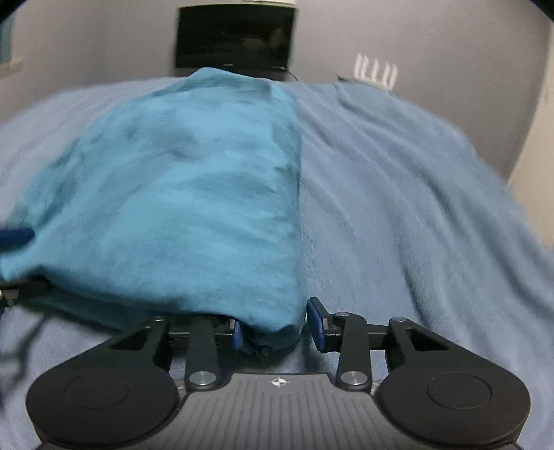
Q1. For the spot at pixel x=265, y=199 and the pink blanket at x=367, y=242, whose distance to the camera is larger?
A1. This image doesn't seem to have a pink blanket in it.

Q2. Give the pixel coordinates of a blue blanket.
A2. x=398, y=207

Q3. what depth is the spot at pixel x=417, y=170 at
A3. The camera depth at the spot at pixel x=417, y=170 is 13.7 inches.

